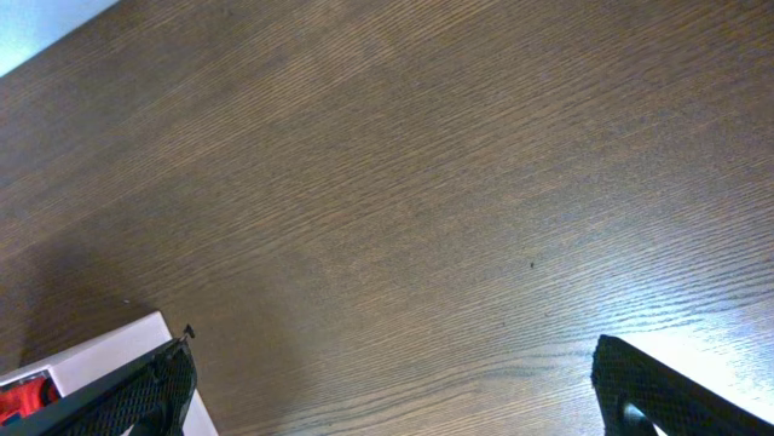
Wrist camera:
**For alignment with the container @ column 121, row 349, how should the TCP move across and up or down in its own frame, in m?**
Go 0.211 m left and 0.155 m down.

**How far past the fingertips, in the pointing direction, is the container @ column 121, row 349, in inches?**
The container @ column 121, row 349 is 6.5 in ahead.

